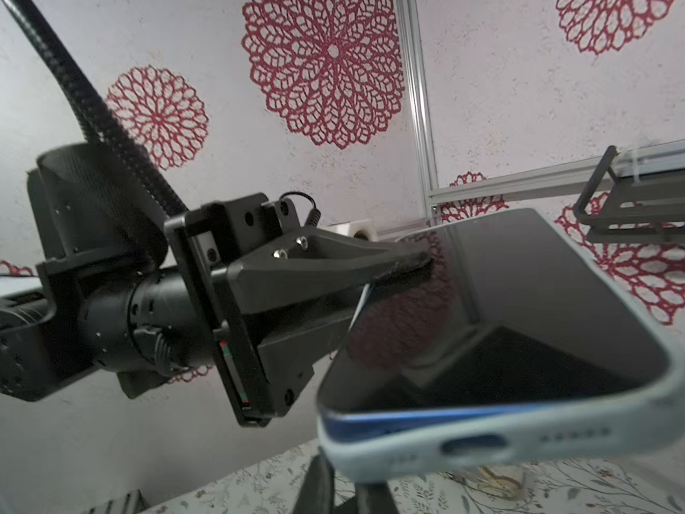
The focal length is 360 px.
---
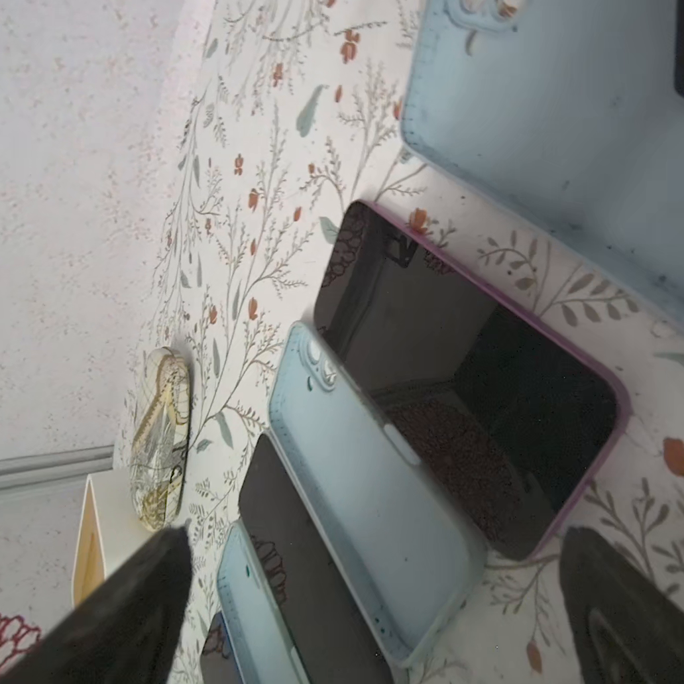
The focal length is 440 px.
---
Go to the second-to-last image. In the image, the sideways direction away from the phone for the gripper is left.
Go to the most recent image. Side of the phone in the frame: right.
